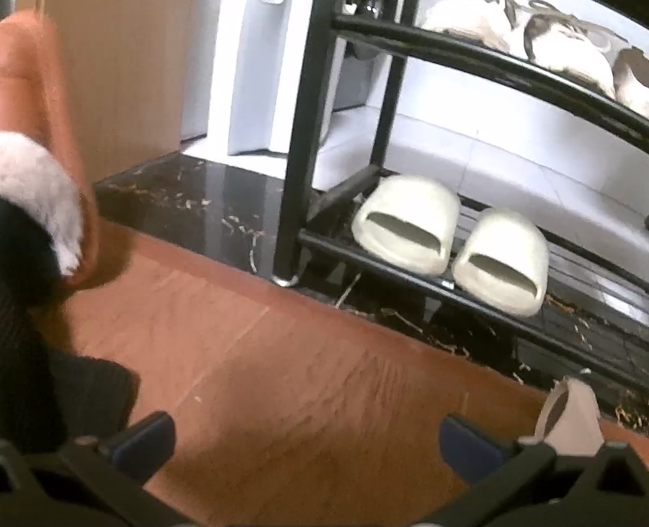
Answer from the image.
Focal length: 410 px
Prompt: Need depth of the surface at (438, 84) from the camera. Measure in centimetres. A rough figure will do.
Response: 146 centimetres

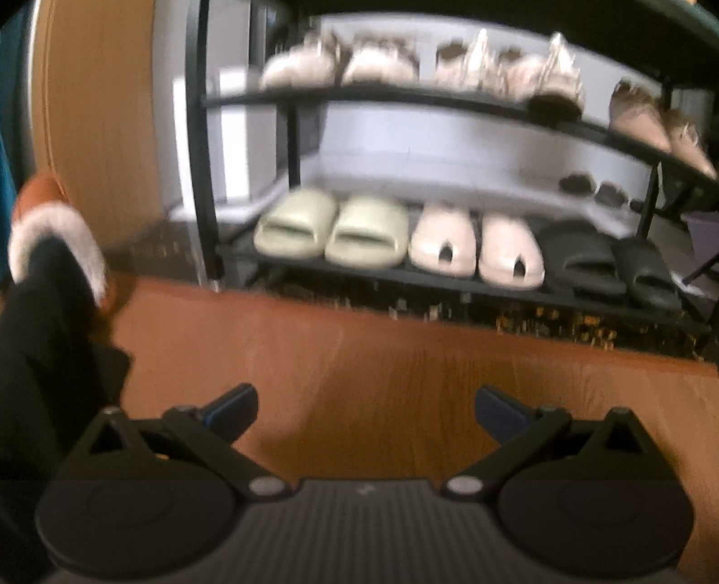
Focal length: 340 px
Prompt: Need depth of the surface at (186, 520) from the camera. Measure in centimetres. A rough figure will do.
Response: 4 centimetres

